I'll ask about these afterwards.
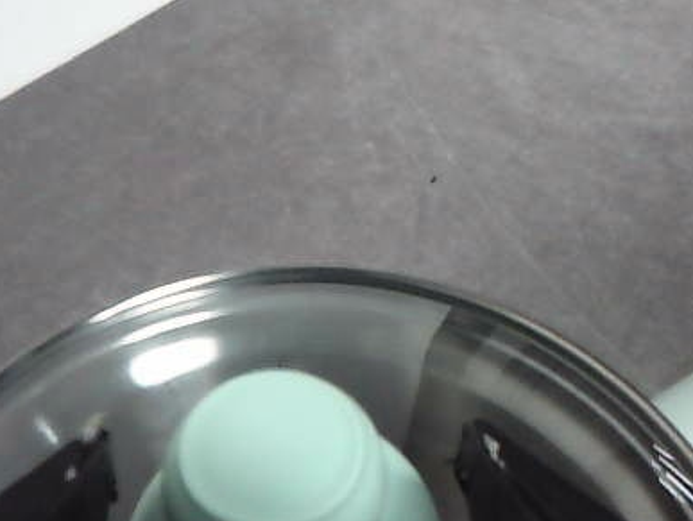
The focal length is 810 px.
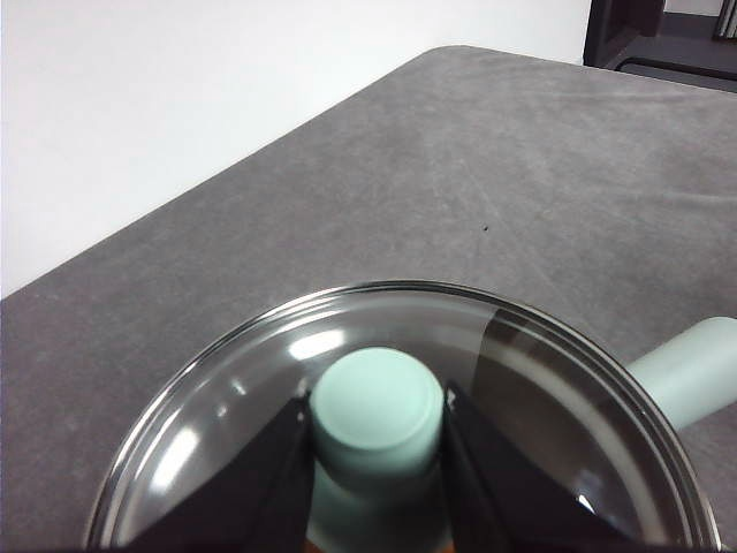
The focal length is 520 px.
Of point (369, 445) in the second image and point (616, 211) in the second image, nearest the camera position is point (369, 445) in the second image.
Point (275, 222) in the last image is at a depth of 49.8 centimetres.
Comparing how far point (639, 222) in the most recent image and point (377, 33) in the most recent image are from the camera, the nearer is point (639, 222) in the most recent image.
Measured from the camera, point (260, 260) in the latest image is 45.8 centimetres away.
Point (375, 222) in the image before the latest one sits 43.8 centimetres from the camera.
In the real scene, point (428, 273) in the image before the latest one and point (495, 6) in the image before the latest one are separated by 29.9 centimetres, point to point.
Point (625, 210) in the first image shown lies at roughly 43.9 centimetres from the camera.
